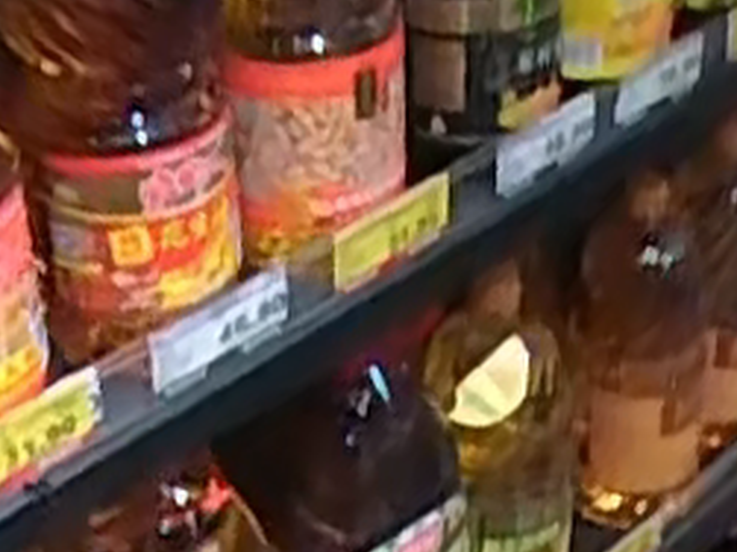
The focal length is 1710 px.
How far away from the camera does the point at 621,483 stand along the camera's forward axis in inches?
52.79

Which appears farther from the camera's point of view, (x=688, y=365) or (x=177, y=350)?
(x=688, y=365)

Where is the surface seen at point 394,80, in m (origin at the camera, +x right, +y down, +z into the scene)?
(0.014, -0.101, 0.882)

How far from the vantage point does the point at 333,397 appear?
3.585 ft

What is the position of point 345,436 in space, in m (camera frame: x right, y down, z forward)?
(-0.015, 0.103, 1.104)

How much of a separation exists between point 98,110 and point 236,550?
13.13 inches

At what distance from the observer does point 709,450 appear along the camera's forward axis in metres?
1.384

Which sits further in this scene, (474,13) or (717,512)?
(717,512)

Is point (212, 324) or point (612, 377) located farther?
point (612, 377)

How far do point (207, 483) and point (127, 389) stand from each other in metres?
0.175

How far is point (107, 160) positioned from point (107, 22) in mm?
75

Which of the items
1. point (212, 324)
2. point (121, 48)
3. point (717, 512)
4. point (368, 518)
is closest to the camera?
point (121, 48)

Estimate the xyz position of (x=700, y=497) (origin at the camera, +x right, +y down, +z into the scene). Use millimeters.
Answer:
(271, 181, 1397)

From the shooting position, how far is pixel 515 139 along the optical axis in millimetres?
995

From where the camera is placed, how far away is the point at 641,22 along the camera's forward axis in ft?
3.516

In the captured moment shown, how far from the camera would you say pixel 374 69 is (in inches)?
34.44

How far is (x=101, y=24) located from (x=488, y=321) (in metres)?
0.485

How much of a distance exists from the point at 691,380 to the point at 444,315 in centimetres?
27.2

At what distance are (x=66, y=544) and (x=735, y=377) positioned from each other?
1.984 feet

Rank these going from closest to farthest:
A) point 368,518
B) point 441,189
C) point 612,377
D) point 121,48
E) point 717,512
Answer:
point 121,48
point 441,189
point 368,518
point 612,377
point 717,512

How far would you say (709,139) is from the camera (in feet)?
4.333

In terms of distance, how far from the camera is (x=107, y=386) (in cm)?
81.8

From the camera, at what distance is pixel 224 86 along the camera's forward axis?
33.33 inches
